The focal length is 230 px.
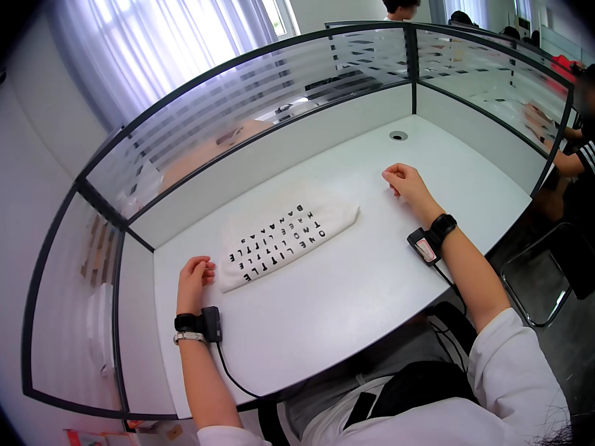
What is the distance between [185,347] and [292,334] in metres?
0.202

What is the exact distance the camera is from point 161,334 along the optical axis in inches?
17.26

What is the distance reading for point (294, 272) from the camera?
1.405 ft

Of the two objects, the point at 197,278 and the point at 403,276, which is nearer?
the point at 403,276

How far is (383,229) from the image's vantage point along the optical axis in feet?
1.427

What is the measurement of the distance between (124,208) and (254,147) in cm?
47.4

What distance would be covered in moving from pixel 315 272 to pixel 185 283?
266 mm

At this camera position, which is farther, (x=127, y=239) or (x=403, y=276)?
(x=127, y=239)

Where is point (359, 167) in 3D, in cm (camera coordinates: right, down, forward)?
(16.2, -14.8, 58.2)

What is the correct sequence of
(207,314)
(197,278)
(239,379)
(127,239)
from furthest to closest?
(127,239) > (197,278) > (207,314) > (239,379)

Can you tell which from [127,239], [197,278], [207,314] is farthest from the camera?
[127,239]

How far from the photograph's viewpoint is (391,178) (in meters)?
0.434

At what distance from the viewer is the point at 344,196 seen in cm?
52.0

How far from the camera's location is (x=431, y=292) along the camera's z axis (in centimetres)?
33.7

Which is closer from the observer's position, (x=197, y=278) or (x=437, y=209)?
(x=437, y=209)

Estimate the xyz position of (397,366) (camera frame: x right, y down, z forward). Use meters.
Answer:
(0.207, 0.295, 0.372)

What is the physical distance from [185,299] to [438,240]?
49.0cm

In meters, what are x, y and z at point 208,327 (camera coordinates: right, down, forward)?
(-0.170, 0.194, 0.377)

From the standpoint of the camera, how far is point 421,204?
0.378 m

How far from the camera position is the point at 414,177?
40.7 centimetres

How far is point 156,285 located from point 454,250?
70.3 cm

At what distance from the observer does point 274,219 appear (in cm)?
53.7

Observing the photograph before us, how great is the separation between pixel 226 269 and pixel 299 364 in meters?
0.247
